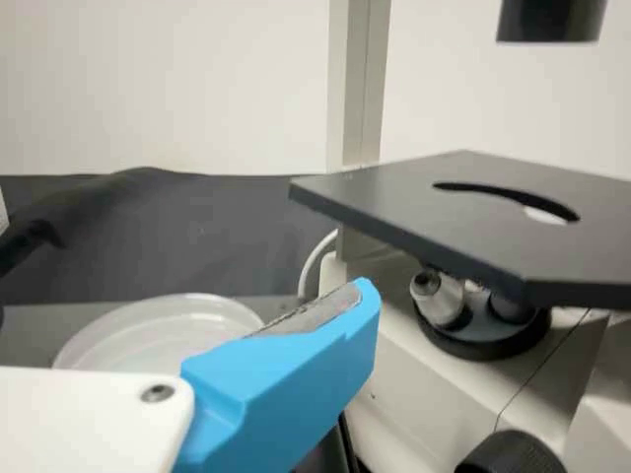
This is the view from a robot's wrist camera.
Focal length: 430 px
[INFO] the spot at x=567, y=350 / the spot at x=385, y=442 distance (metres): 0.132
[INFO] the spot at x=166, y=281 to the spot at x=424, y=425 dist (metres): 0.388
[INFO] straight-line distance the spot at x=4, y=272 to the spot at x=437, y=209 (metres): 0.544
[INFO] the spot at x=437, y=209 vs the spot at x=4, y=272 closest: spot at x=437, y=209
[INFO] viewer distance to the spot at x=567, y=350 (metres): 0.254
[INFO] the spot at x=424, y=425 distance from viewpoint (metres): 0.272
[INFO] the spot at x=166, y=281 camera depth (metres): 0.553
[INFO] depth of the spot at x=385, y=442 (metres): 0.299
